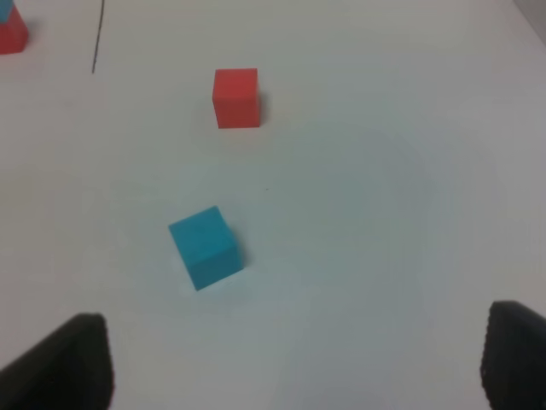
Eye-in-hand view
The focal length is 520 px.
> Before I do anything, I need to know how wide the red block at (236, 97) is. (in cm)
4.3cm
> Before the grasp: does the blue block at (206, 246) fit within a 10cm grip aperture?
Yes
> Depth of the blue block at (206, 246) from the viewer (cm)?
37.7cm
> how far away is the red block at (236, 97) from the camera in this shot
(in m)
0.472m
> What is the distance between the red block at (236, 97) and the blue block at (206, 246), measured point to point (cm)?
16.0cm
